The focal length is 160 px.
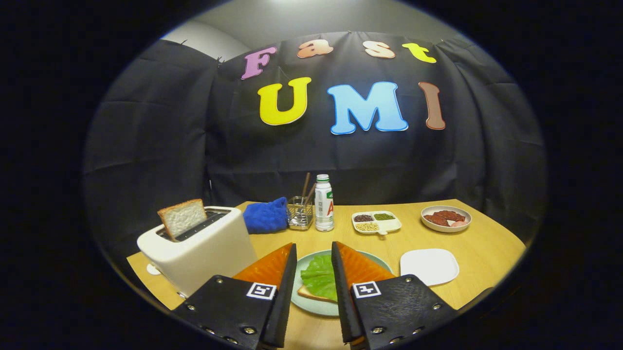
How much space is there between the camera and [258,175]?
823 mm

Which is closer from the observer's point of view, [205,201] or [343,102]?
[343,102]

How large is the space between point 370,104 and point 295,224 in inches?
25.96

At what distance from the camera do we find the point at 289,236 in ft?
1.553

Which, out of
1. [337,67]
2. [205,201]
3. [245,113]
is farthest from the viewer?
[205,201]

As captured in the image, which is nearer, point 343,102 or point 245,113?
point 343,102

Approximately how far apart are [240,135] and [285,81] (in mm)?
436

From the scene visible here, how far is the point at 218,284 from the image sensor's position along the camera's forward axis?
54 millimetres

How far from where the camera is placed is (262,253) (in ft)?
1.225

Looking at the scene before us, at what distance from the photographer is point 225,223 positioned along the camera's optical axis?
0.215 m

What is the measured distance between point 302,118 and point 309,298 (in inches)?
30.76

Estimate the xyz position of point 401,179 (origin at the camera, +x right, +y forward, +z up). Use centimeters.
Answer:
(39.5, 67.8, 0.9)

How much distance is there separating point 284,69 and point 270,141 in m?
0.519

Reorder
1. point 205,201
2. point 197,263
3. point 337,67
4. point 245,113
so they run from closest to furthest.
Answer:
point 197,263, point 337,67, point 245,113, point 205,201

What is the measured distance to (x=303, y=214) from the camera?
522mm

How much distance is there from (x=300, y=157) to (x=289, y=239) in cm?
44.8

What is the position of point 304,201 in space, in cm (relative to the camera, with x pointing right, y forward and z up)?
(-4.4, 56.6, -8.3)

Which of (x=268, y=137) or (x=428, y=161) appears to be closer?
(x=428, y=161)

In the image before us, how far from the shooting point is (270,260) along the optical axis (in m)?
0.104

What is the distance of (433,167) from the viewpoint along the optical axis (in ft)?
2.073

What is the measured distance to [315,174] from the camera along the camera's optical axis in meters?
0.753

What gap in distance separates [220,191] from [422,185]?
1188mm

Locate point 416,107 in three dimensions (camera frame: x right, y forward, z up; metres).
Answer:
(0.474, 0.574, 0.405)
